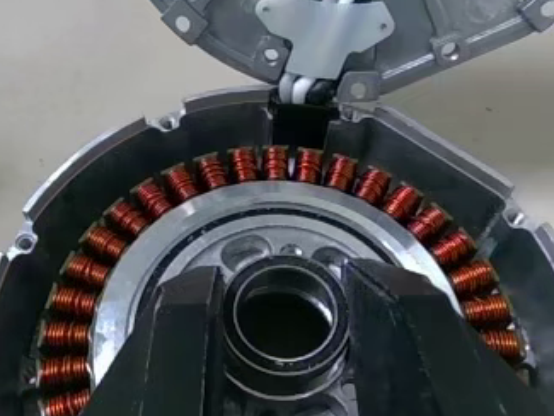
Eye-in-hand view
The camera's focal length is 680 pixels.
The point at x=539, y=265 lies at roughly 0.114 metres from the camera.
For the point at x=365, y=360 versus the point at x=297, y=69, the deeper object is the point at x=297, y=69.
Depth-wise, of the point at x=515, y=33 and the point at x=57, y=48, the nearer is the point at x=515, y=33.
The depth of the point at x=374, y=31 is 0.112 metres.
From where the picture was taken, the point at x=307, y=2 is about 0.109 metres away.
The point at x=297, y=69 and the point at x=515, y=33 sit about 0.037 metres from each other.
